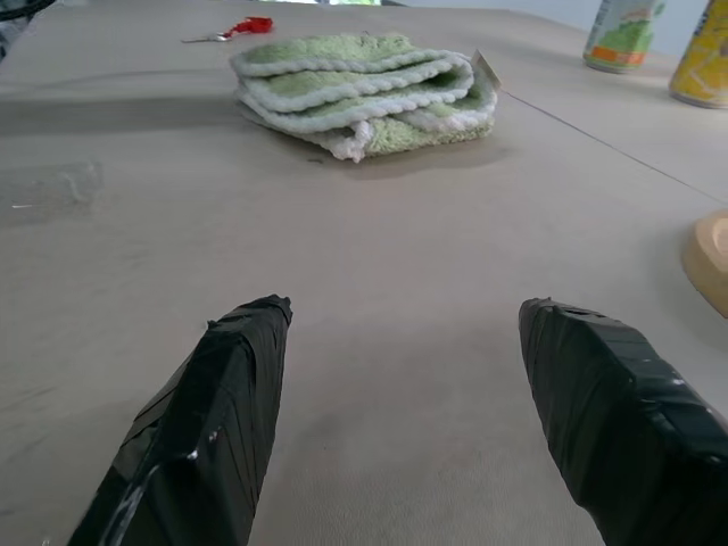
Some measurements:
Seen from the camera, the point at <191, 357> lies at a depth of 0.069m.
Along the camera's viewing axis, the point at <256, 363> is 0.076m out.
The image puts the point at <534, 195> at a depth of 0.243m.
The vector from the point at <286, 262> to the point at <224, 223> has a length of 0.041m.
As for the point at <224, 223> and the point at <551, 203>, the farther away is the point at <551, 203>.
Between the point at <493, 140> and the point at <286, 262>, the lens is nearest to the point at <286, 262>.
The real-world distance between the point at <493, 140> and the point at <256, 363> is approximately 0.273m.
